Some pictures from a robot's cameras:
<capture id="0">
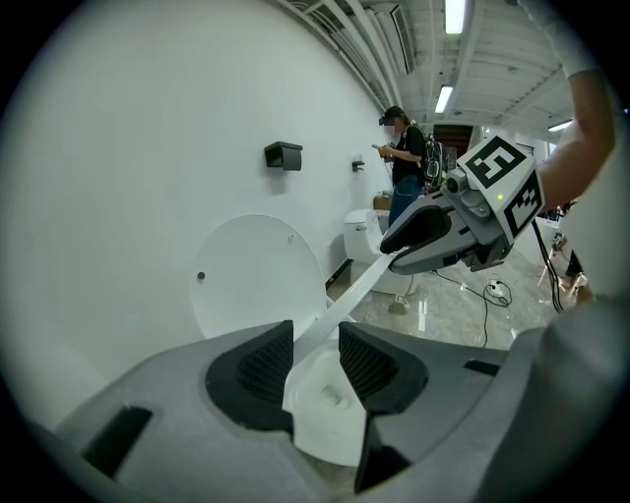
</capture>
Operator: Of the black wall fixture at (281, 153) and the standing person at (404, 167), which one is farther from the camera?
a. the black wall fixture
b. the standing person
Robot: b
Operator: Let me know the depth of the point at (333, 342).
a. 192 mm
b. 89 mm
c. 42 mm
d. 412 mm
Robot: d
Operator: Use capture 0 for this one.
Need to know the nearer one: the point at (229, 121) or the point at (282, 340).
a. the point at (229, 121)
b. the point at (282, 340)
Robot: b
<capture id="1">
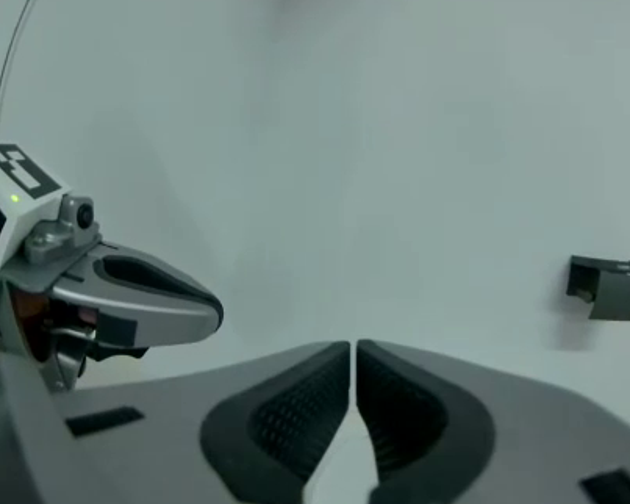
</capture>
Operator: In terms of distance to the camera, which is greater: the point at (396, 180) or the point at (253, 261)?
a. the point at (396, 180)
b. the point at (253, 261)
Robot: b
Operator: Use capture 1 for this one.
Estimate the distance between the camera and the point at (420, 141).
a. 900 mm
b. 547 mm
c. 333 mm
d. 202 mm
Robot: b
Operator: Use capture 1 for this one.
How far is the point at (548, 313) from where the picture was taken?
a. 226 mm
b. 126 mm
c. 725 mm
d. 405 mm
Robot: d
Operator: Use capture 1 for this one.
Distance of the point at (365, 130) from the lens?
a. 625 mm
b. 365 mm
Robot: a
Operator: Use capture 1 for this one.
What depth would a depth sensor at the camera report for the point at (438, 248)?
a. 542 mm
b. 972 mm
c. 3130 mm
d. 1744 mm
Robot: a
